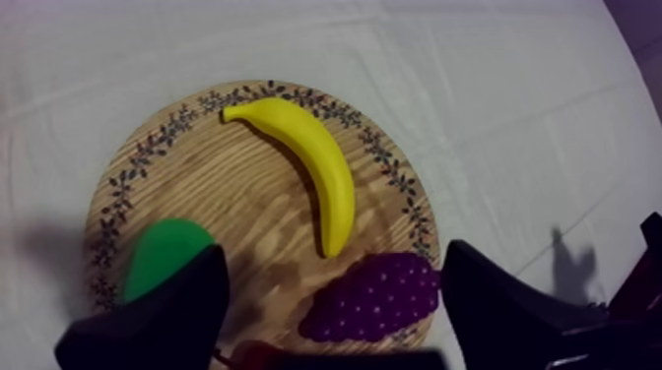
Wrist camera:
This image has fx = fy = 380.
which is nearer, the spot at pixel <186, 248> or the spot at pixel <99, 155> -> Closer: the spot at pixel <186, 248>
Locate a banana and estimate the distance from the camera (millimetres). -> <315, 161>, 326 mm
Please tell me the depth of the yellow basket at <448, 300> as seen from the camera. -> There isn't a yellow basket in this view.
How far does the spot at pixel <439, 194> lie from the point of view of this shot? -> Maybe 400 mm.
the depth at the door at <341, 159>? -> No door in view, so I can't say.
Any board in view? Yes or no? -> Yes
